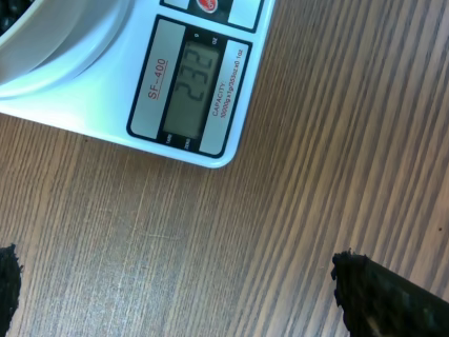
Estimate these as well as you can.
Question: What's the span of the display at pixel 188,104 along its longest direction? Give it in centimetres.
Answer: 5.1 centimetres

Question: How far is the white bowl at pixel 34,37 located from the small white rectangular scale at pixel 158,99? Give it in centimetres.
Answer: 8.1 centimetres

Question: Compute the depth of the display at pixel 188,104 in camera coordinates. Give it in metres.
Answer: 0.188 metres

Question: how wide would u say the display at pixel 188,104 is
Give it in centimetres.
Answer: 2.0 centimetres

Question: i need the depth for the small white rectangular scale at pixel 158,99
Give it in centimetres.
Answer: 18.7 centimetres

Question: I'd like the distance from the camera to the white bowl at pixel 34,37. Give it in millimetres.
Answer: 116 millimetres

